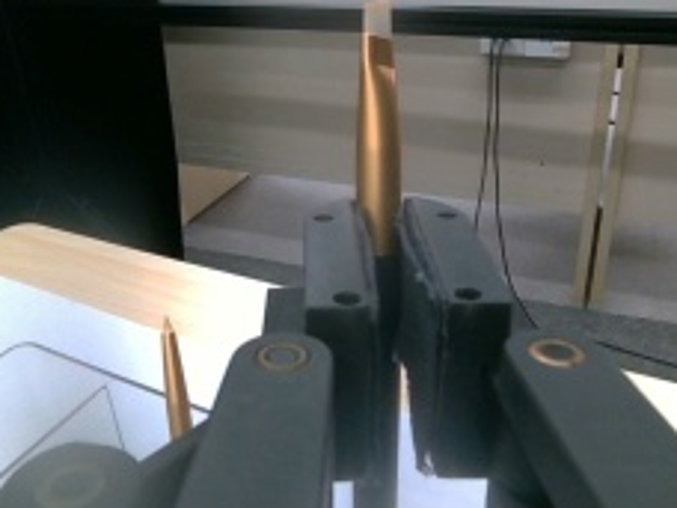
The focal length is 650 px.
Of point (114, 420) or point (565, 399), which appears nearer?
point (565, 399)

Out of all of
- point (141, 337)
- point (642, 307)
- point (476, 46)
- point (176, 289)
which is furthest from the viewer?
point (642, 307)

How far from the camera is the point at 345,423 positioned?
82 millimetres

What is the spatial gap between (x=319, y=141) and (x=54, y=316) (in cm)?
119.0

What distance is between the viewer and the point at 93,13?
1253mm

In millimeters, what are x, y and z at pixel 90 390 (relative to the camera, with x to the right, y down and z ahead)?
(-88, 48, 230)

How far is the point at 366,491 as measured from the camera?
0.095 metres

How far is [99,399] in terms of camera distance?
22.7cm

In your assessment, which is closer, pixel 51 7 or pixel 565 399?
pixel 565 399

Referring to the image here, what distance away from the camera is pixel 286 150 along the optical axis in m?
1.625

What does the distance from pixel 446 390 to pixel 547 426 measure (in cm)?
1.9

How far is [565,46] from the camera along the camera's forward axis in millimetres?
1228

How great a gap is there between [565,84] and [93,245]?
3.379 feet

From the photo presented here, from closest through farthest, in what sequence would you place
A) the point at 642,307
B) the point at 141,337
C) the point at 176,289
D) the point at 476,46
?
the point at 141,337, the point at 176,289, the point at 476,46, the point at 642,307

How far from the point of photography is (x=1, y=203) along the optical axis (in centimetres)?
150.4

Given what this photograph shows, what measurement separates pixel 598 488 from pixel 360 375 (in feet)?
0.105

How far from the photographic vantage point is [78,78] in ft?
4.528

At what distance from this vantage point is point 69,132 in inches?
57.98

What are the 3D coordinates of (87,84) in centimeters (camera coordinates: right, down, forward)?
(-55.0, -37.1, 137.8)

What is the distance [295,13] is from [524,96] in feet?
1.714

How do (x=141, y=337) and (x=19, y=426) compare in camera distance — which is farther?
(x=141, y=337)

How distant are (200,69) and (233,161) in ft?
0.838

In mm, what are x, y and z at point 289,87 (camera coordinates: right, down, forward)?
(-118, -401, 1529)
